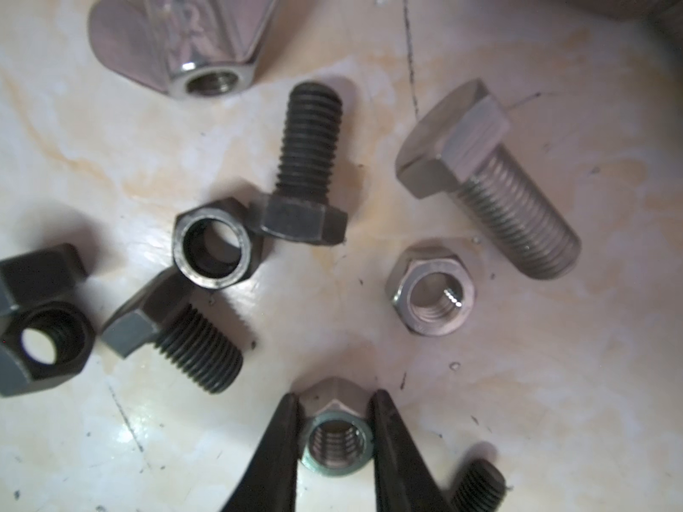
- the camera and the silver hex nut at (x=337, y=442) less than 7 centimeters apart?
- No
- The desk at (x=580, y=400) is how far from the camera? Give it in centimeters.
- I'd estimate 10.1 centimeters.
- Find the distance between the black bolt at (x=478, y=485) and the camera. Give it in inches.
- Around 3.9 inches.
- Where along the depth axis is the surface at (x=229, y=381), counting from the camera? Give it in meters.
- The camera is 0.082 meters from the surface at (x=229, y=381).
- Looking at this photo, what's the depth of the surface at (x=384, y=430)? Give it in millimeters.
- Somewhere near 78 millimeters.
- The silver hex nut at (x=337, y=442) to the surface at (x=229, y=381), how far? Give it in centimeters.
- Roughly 4.0 centimeters.
